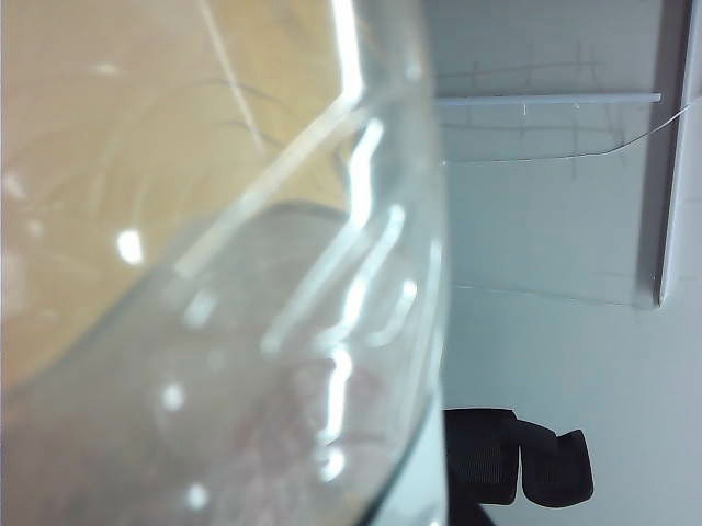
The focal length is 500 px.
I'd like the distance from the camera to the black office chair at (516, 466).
114.4 cm
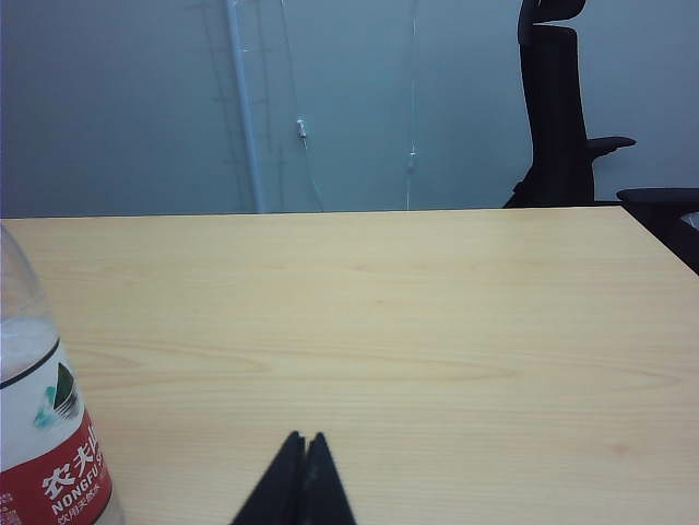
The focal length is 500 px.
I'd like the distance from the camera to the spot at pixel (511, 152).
176.2 cm
